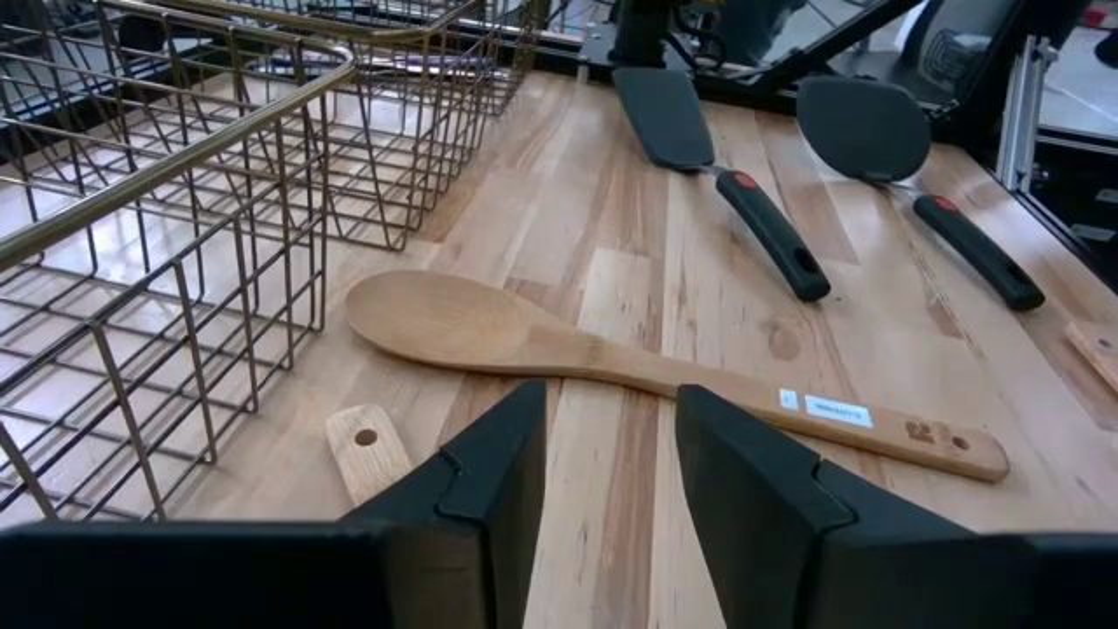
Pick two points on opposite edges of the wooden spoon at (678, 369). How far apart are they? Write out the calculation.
True span ≈ 32.2 cm
Endpoints: (346, 300), (991, 435)
Apparent span = √((991 - 346)² + (435 - 300)²) = 659 px
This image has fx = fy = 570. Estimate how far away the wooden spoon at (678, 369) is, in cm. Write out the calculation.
Depth = focal length × true span / apparent span = 570 × 32.2 / 659 = 27.9 cm
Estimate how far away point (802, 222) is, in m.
0.436
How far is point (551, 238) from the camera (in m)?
0.374
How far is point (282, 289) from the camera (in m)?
0.297
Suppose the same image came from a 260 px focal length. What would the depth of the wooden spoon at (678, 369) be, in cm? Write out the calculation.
Depth = focal length × true span / apparent span = 260 × 32.2 / 659 = 12.7 cm
